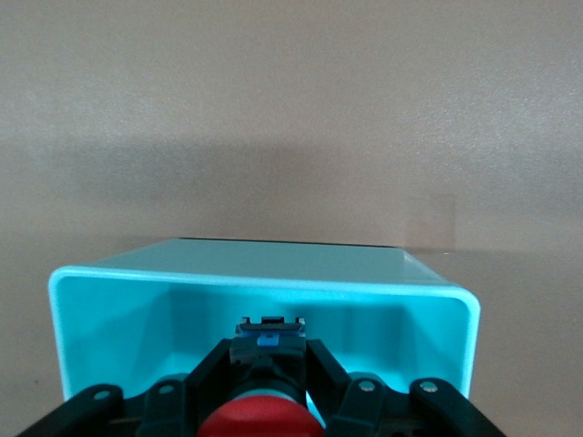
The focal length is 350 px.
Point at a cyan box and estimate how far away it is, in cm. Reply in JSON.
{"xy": [265, 280], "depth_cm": 12.2}
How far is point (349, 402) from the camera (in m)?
0.097
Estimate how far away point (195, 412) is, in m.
0.094
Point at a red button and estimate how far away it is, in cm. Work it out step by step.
Location: (265, 424)
Edge pixels: (210, 416), (311, 416)
Apparent size = 311 - 210 = 101 px
True size ≈ 2.7 cm
Distance = focal length · true size / apparent size = 350 · 2.7 / 101 = 9.4 cm
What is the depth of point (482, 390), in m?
0.196
